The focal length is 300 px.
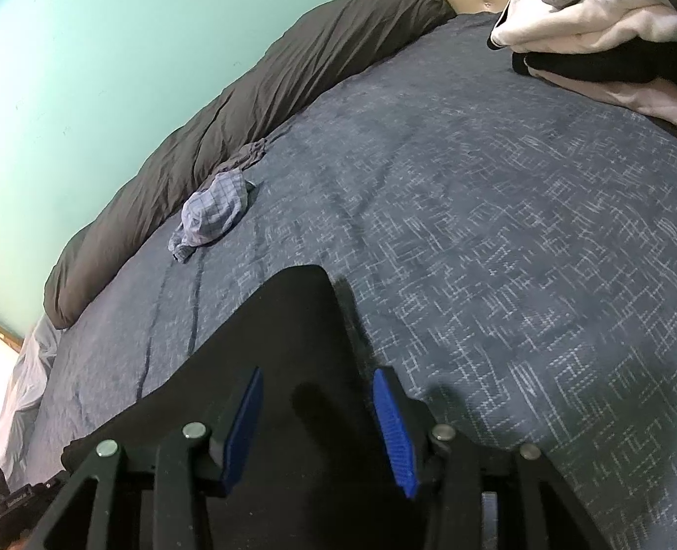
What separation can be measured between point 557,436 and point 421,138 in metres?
0.31

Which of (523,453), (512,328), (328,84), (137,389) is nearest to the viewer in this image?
(523,453)

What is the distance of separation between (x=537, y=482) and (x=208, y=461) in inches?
3.57

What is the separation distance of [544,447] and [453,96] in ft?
1.33

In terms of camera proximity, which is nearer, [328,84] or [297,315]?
[297,315]

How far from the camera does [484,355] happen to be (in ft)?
0.47

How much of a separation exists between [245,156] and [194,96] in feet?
1.51

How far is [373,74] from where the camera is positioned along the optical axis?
609 millimetres

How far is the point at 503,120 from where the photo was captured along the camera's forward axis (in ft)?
0.82

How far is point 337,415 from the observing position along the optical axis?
0.14 m

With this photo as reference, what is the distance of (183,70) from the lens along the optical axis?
771 millimetres

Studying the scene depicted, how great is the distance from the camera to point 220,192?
0.45 meters

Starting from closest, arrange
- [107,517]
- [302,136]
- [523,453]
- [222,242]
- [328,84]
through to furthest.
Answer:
1. [107,517]
2. [523,453]
3. [222,242]
4. [302,136]
5. [328,84]

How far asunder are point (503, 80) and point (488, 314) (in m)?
0.34

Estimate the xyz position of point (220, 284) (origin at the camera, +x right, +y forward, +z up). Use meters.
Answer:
(-0.142, 0.348, -0.010)

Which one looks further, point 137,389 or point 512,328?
point 137,389

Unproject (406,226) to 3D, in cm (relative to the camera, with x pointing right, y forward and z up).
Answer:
(5.5, 23.9, 4.0)

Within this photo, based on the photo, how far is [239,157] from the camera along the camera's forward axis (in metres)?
0.70

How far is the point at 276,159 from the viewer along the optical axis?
560mm

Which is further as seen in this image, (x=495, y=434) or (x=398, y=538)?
(x=495, y=434)

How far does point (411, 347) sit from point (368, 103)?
1.594 feet

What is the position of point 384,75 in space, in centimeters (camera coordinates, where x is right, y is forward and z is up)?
(10.7, 55.7, 43.8)

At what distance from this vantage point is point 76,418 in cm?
38.8
